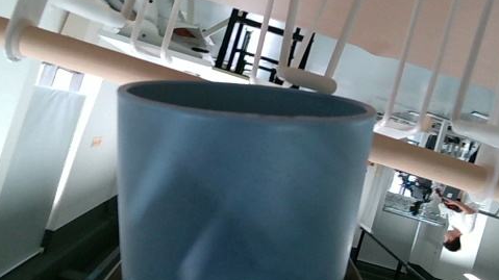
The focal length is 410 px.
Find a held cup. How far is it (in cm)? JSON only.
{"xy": [240, 225], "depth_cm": 10.5}
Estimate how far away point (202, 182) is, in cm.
10.3
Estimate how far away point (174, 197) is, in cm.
10.7
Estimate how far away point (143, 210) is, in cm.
11.4
